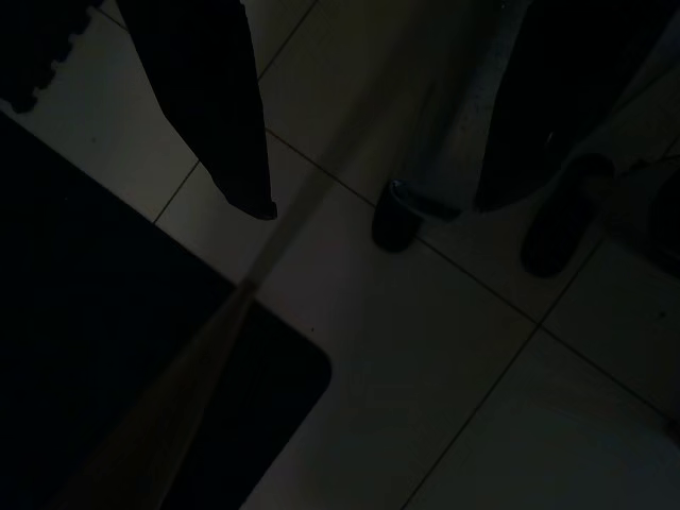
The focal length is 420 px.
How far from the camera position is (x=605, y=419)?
23.26 inches

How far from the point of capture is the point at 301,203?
62.7 cm

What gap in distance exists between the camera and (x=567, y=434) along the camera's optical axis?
595mm

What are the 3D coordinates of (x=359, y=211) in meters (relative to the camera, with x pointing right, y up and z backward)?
(0.028, 0.074, -0.619)

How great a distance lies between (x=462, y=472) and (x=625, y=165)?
49.3 centimetres

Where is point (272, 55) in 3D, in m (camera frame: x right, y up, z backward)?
(-0.103, 0.313, -0.634)

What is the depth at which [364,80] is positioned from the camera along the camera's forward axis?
0.622m

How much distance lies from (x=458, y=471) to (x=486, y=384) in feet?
0.443

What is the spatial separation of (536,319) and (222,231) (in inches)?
18.79

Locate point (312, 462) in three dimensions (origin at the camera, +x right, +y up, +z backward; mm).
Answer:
(-41, -300, -628)

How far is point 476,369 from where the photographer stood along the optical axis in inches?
23.81

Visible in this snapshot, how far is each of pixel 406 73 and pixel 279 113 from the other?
19.6cm

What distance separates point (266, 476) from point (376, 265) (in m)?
0.360

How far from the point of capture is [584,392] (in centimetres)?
59.3

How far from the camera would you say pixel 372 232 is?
0.615 m

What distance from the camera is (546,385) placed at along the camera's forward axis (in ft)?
1.960

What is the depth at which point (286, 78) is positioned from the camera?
632 mm

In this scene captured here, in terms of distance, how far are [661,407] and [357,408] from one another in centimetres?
42.6
